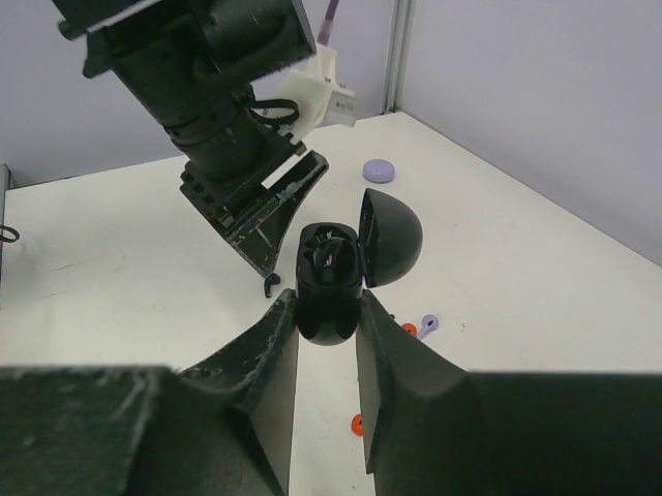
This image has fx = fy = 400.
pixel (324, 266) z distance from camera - 11.7 centimeters
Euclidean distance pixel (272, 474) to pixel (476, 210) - 54.9 centimeters
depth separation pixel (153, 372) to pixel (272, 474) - 4.3 centimeters
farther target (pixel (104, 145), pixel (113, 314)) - pixel (104, 145)
